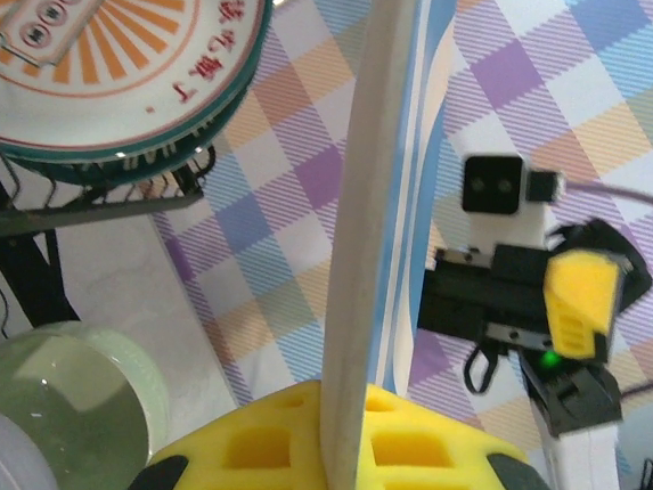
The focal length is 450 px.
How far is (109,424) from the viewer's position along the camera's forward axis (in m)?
0.38

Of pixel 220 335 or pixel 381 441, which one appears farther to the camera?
pixel 220 335

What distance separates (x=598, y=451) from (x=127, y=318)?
560 mm

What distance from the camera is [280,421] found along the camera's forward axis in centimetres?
7.4

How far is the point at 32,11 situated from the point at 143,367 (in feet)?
0.79

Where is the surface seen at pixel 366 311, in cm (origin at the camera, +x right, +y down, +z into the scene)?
(0.5, 0.9, 6.1)

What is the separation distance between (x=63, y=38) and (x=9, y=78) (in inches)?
1.26

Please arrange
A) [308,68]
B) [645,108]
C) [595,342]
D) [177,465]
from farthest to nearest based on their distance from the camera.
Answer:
[308,68], [645,108], [595,342], [177,465]

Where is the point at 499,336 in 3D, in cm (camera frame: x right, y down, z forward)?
(11.1, 5.9, 28.7)

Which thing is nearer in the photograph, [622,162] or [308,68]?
[622,162]

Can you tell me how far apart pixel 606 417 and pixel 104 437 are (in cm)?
41.8

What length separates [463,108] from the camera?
745mm

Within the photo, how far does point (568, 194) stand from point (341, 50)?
0.46 metres

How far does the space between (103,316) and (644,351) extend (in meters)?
0.80

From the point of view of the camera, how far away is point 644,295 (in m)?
0.36

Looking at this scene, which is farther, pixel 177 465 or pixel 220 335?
pixel 220 335

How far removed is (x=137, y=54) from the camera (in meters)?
0.23

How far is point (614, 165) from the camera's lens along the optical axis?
27.32 inches

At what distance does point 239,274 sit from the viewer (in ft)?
2.76

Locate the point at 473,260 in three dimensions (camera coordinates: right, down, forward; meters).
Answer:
(0.102, 0.011, 0.309)

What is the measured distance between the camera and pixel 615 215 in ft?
2.29

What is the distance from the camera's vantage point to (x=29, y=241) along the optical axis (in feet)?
1.40

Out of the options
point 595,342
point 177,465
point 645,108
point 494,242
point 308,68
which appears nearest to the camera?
point 177,465
